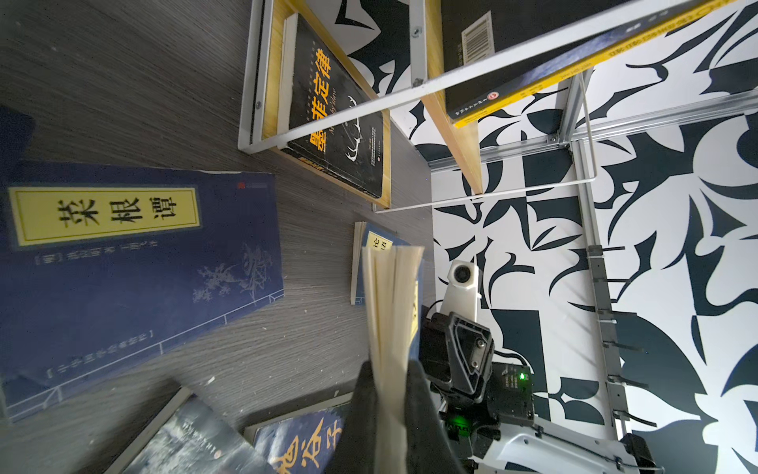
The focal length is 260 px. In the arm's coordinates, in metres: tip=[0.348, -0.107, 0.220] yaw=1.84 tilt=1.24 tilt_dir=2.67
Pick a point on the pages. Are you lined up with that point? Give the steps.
Pages: pixel (392, 312)
Spot straight below the gripper: (124, 351)
Offset right in the image ≈ -0.021 m (measured in the arm's xy plane; from this camera angle, the point appears right of the landing spot)
Offset up in the image ≈ 0.021 m
Image right, in the arm's axes = (cos(yaw), sin(yaw)) = (cos(1.84), sin(1.84)) = (-0.266, 0.964)
Image up, in the arm's axes = (-sin(yaw), cos(yaw)) = (-0.964, -0.266)
Move = offset right × image right + offset up × image up = -0.021 × (-0.266, 0.964) + 0.021 × (-0.964, -0.266) = (-0.015, -0.026) m
Goal = tip + move = (0.348, -0.107) + (-0.015, -0.026) = (0.333, -0.133) m
Length of the move = √((-0.015)² + (-0.026)²) = 0.030 m
Lined up (within 0.02 m)? 0.030 ≥ 0.02, so no
